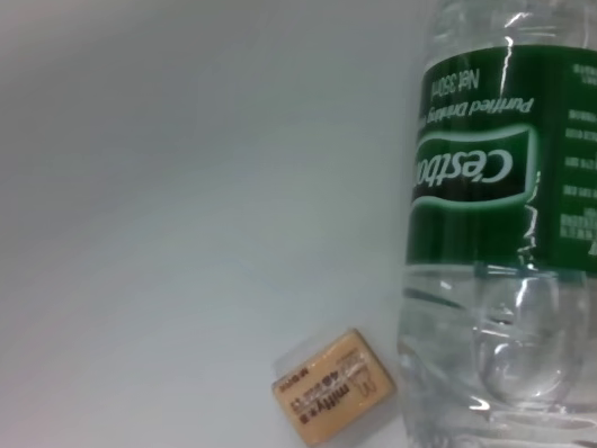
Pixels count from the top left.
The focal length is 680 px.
- quick check: pixel (x=58, y=116) or pixel (x=499, y=384) closer to cam?
- It looks like pixel (x=499, y=384) is nearer.
- quick check: pixel (x=379, y=222) or pixel (x=470, y=63) closer to cam?
- It looks like pixel (x=470, y=63) is nearer.
- quick check: pixel (x=261, y=428) or pixel (x=429, y=315) closer to cam?
- It looks like pixel (x=429, y=315) is nearer.
- Tell me the distance from the viewpoint to pixel (x=103, y=35).
- Somewhere near 25.4 cm.
- I need the actual distance from pixel (x=429, y=315) to pixel (x=261, y=428), not the on-screen one.
- 7.9 cm
- What distance is there between pixel (x=103, y=35) and pixel (x=499, y=384)?
- Looks like 18.6 cm.
